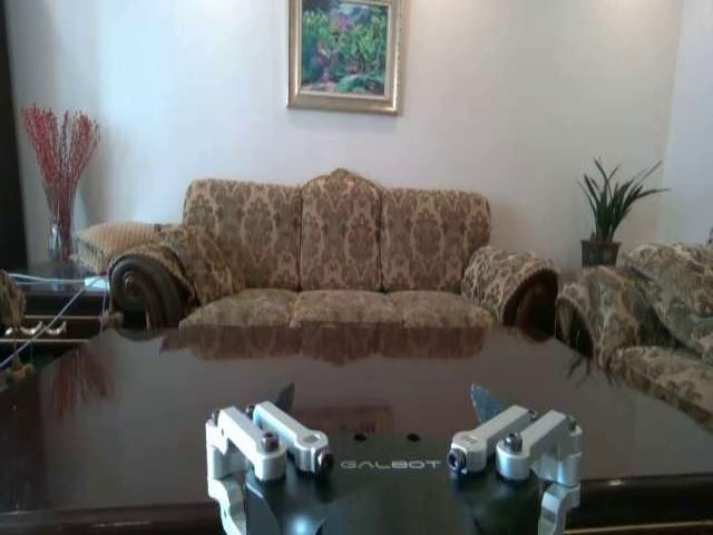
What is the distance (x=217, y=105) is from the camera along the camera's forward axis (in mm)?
2527

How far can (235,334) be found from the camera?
1343mm

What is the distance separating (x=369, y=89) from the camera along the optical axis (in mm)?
2611

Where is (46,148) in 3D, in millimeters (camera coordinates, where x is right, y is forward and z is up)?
(-1953, 2248, 573)

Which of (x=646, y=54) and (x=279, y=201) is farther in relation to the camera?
(x=646, y=54)

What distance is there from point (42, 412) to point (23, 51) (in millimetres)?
2539

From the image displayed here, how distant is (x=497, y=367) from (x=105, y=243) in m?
2.11

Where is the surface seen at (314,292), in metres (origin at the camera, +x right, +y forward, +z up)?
(-0.270, 2.206, -0.094)

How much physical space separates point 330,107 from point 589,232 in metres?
2.17

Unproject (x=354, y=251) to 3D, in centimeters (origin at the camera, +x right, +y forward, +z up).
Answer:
(-2.9, 238.1, 10.1)

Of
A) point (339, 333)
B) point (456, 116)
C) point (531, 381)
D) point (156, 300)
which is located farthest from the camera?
point (456, 116)

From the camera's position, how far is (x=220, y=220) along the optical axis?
2.29m

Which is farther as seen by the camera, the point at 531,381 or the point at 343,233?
the point at 343,233

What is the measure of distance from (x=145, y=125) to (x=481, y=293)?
2385 mm

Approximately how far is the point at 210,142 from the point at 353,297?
4.482 feet

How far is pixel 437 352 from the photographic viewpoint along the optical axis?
123.3 centimetres

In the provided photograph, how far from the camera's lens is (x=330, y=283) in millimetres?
2346

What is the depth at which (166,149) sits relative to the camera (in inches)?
99.35

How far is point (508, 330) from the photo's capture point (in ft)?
4.83

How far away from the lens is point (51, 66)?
239.9 cm

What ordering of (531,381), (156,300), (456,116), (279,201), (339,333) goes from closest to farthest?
1. (531,381)
2. (339,333)
3. (156,300)
4. (279,201)
5. (456,116)

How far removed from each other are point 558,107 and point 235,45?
7.915ft
